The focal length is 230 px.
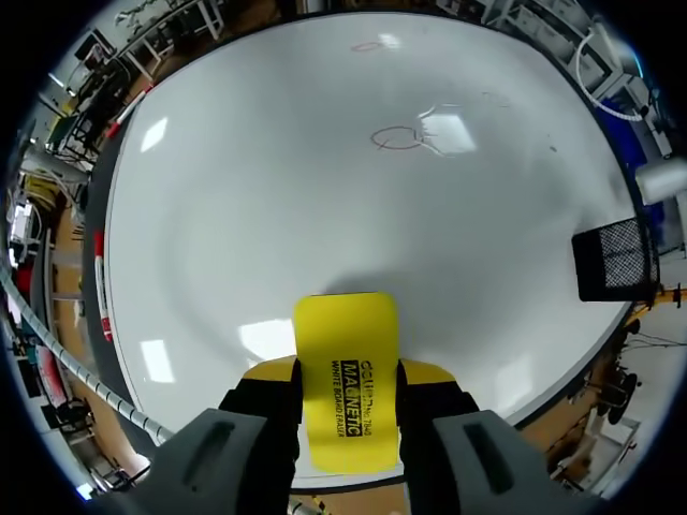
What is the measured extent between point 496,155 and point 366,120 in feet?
0.398

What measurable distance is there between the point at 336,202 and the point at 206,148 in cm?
14.3

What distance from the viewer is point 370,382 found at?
93 millimetres

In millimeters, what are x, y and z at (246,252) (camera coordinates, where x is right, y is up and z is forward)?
(-74, 7, 151)

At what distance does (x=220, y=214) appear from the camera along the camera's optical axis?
15.5 centimetres

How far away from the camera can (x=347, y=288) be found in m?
0.147

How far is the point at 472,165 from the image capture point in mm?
156

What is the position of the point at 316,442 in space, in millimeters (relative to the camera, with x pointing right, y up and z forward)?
(-17, -91, 87)

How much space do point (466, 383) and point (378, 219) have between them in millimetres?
140

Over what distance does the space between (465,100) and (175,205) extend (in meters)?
0.301

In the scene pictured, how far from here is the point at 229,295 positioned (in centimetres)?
14.7

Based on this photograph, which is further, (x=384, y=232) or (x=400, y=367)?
(x=384, y=232)

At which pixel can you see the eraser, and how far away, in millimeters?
[346, 376], 94 millimeters

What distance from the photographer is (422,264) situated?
14.8cm

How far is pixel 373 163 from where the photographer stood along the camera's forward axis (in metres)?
0.157

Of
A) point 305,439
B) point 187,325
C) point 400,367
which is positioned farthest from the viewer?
point 187,325

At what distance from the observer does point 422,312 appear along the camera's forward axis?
0.144m

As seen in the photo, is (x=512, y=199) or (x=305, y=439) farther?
(x=512, y=199)
